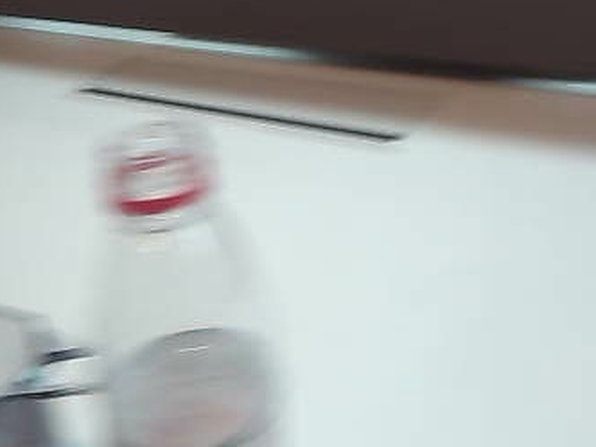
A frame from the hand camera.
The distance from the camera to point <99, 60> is 95.1 cm.
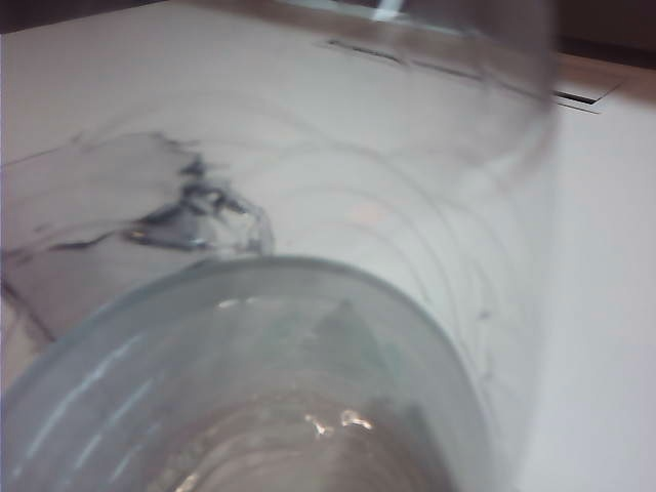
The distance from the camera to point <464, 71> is 54.2 cm.
